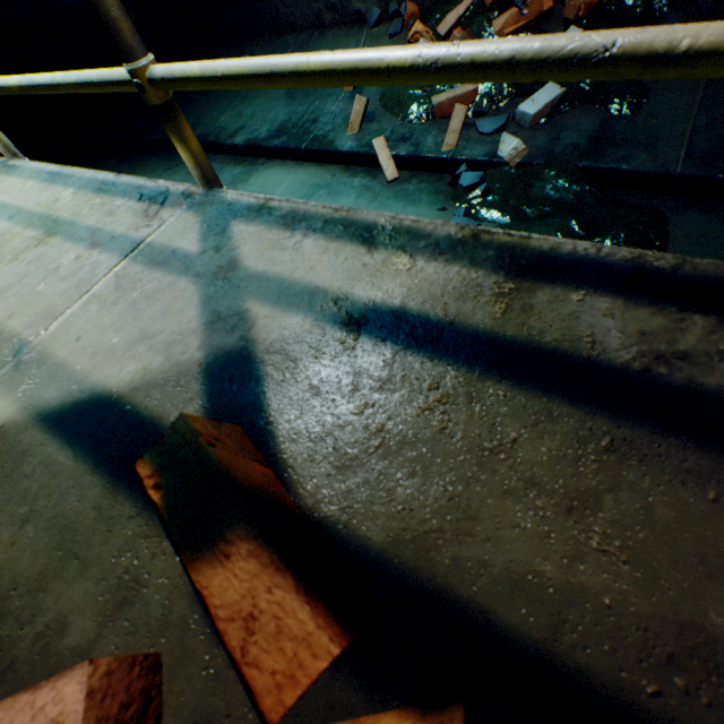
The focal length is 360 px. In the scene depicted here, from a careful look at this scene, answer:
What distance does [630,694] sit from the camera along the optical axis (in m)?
0.32

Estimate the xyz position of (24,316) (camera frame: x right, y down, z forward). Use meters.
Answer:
(-0.80, -0.11, 0.86)

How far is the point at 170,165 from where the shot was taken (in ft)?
11.9

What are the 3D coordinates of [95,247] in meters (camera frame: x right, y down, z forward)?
(-0.72, -0.31, 0.97)

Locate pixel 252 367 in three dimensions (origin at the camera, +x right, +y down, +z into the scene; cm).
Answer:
(-19, 1, 62)

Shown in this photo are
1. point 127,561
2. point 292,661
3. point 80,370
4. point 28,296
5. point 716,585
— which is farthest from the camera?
point 28,296

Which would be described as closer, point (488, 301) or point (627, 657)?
point (627, 657)

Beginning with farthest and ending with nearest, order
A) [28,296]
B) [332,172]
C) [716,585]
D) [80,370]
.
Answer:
1. [332,172]
2. [28,296]
3. [80,370]
4. [716,585]

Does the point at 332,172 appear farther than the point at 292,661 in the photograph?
Yes

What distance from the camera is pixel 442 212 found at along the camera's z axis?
90.8 inches

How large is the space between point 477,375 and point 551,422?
11 centimetres

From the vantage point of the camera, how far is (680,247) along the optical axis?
1.77 meters

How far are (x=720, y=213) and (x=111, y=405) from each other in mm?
2682

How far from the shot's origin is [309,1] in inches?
131

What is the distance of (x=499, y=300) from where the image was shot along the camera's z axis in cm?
59

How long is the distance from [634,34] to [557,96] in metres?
2.47

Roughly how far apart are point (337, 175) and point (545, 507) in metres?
2.94

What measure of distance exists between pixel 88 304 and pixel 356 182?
2319 mm

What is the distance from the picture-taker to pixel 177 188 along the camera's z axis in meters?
1.06

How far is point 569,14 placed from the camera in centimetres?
239

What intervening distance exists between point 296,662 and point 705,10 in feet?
11.8

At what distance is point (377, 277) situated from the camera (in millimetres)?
675

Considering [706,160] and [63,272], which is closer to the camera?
[63,272]
